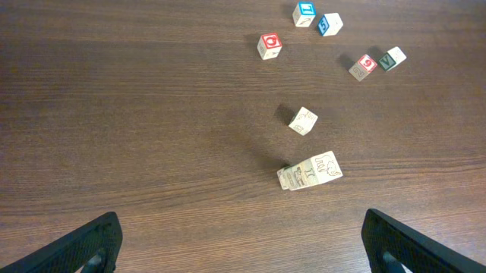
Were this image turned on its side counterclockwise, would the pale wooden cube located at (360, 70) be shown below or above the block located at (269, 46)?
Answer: Above
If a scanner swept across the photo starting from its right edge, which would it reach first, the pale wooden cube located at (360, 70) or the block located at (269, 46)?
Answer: The pale wooden cube
